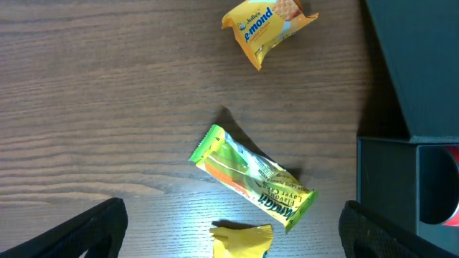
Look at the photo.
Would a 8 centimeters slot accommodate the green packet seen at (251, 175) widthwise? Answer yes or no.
Yes.
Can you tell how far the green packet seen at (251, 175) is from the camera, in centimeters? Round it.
Around 22 centimeters.
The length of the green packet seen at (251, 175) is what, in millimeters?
Around 117 millimeters.
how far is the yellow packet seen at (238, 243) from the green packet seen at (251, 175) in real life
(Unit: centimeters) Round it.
Around 7 centimeters.
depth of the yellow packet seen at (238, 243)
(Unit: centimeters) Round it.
Around 23 centimeters.
